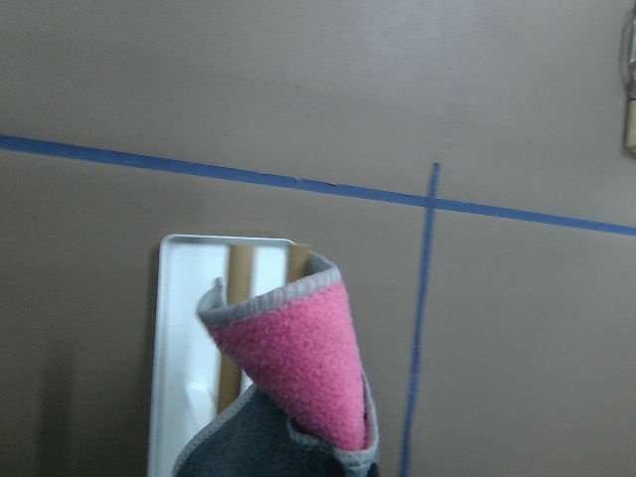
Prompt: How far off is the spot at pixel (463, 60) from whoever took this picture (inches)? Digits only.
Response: 17.7

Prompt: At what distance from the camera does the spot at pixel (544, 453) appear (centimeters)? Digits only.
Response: 49.6

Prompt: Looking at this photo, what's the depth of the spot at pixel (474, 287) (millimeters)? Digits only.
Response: 459

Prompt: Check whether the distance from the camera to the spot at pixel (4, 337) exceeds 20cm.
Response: yes

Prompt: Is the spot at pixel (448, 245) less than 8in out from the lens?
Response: no

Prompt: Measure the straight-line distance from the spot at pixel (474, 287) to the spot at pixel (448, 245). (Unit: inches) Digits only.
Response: 2.0

